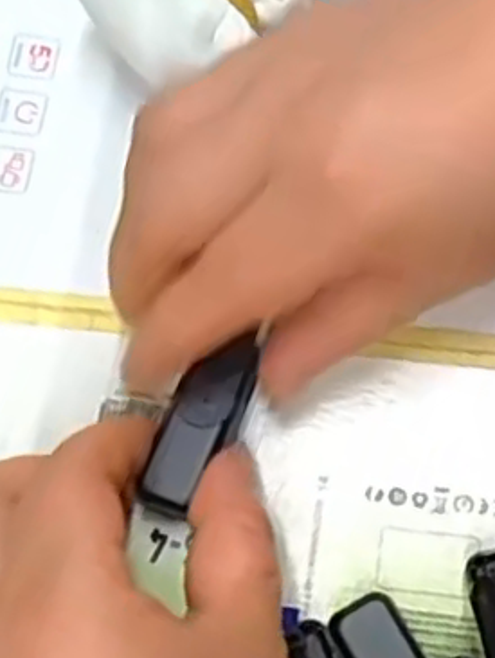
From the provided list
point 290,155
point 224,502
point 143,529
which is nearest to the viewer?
point 290,155

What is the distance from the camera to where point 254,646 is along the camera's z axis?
220 millimetres

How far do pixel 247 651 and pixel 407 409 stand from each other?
82mm

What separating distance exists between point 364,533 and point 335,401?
35 millimetres

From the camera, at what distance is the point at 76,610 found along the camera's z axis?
201 millimetres

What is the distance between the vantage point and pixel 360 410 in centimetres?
27.3

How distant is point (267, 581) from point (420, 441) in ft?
0.197

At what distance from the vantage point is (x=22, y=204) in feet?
0.990

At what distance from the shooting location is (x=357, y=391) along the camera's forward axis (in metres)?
0.275

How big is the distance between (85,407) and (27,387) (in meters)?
0.017

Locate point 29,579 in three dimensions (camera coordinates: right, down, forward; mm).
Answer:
(-41, 48, 206)

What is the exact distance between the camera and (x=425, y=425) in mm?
270

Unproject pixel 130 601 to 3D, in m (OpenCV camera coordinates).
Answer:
(-0.023, 0.054, 0.208)

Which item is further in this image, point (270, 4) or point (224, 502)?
point (270, 4)

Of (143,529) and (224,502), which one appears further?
(143,529)

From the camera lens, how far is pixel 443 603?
0.257 metres

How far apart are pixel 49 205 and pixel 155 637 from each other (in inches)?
5.51

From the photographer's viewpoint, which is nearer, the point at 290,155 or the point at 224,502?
the point at 290,155

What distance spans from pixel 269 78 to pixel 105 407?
10.5 cm

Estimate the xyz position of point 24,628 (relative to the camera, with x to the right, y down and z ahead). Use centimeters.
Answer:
(-4.1, 5.6, 20.0)

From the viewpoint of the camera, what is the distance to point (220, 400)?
26.6 centimetres

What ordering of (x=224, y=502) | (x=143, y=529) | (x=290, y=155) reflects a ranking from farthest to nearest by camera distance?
(x=143, y=529), (x=224, y=502), (x=290, y=155)

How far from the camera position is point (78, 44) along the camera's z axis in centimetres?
30.9
